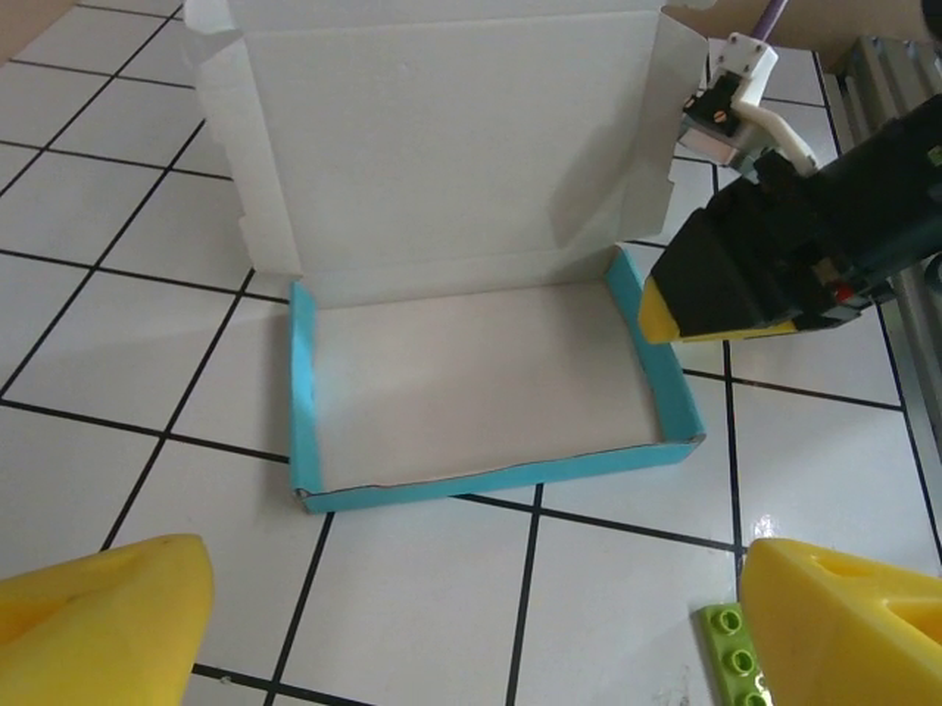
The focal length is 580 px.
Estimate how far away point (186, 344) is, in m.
0.342
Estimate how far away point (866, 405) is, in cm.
33.1
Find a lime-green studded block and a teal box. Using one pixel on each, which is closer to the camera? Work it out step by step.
Lime-green studded block: at (727, 640), depth ≈ 25.4 cm
Teal box: at (361, 456), depth ≈ 30.6 cm
Compare the depths: 25.4 < 30.6
Closer: lime-green studded block
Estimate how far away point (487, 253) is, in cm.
34.4
